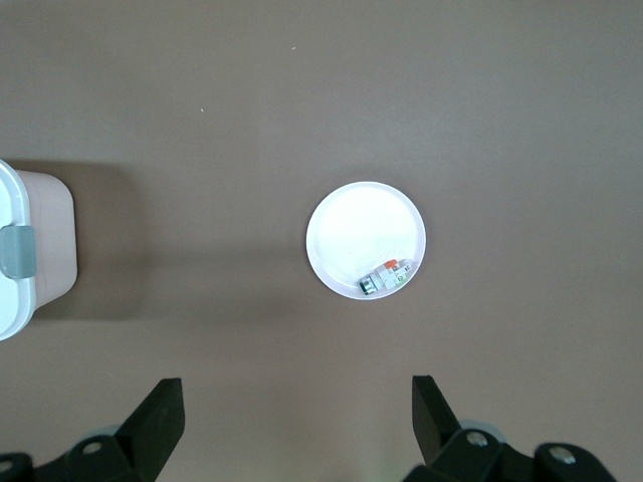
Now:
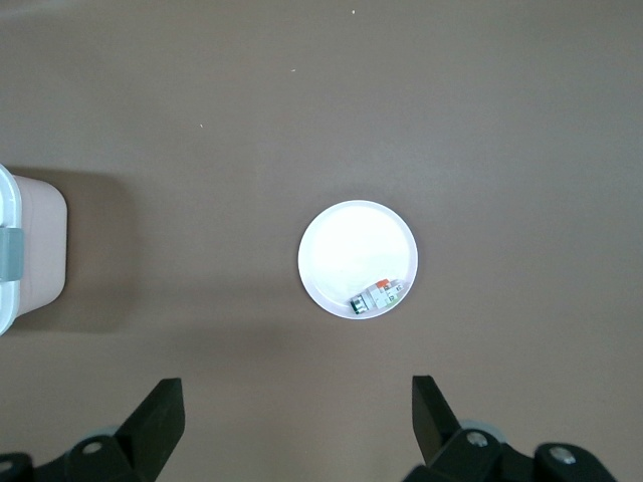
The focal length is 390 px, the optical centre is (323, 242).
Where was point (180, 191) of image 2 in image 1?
[184, 178]
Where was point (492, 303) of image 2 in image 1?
[501, 280]
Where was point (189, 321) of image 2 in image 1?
[201, 307]
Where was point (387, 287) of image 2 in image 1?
[395, 268]
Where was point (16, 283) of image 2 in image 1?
[31, 279]
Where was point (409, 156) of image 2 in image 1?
[415, 133]
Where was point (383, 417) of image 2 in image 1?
[394, 392]
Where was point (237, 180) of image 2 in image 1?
[241, 165]
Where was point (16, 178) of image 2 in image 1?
[20, 173]
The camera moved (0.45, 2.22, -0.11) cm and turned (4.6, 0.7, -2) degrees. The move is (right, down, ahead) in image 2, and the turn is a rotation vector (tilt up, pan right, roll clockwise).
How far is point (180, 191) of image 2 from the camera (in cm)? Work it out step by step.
In image 1: (184, 178)
Lens distortion: small
With the camera's turn undone = (184, 178) rotated by (-4.6, -0.7, 2) degrees = (182, 205)
Shift in y = 205 - 191 = 14 px
Pixels from centre = 205 - 242 = -37 px
Depth = (focal length * move down - pixels from centre * move ahead) / shift = (390 * 2.22 - (-37) * (-0.11)) / 14 = (865.8 - 4.07) / 14 = 861.73 / 14 = 61.6 cm
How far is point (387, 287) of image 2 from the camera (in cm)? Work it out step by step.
In image 1: (395, 268)
Lens distortion: small
With the camera's turn undone = (395, 268) rotated by (-4.6, -0.7, 2) degrees = (389, 302)
Shift in y = 302 - 287 = 15 px
Pixels from centre = 302 - 242 = 60 px
Depth = (focal length * move down - pixels from centre * move ahead) / shift = (390 * 2.22 - 60 * (-0.11)) / 15 = (865.8 - (-6.6)) / 15 = 872.4 / 15 = 58.2 cm
